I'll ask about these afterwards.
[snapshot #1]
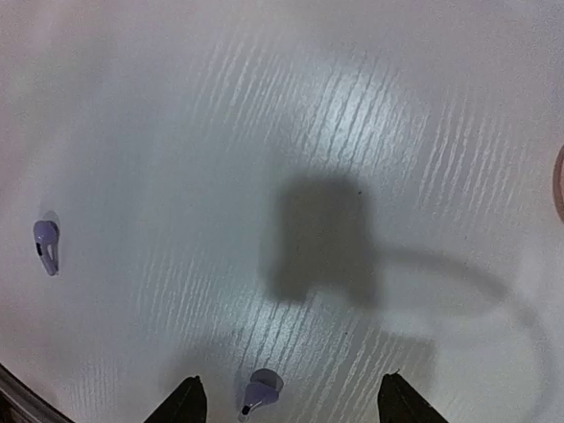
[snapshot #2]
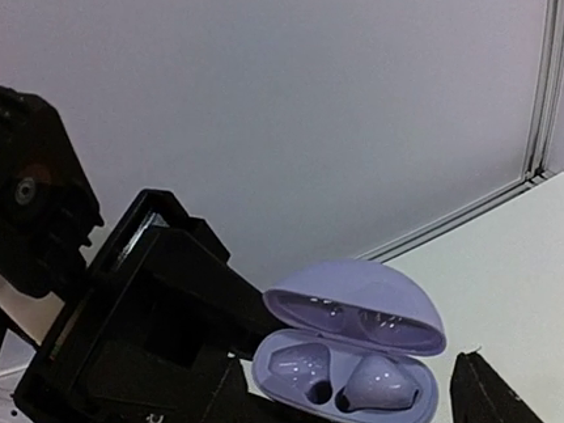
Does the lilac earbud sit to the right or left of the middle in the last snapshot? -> Right.
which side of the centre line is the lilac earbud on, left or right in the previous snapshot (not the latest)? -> Left.
